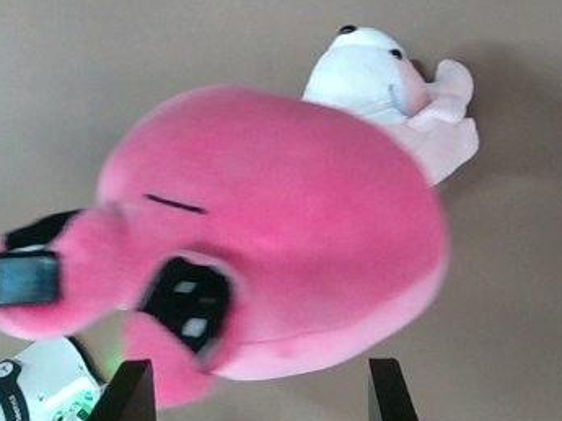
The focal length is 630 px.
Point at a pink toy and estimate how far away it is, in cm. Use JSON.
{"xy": [269, 237], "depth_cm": 24.9}
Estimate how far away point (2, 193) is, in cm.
110.2
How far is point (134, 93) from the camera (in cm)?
85.0
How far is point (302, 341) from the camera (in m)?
0.24
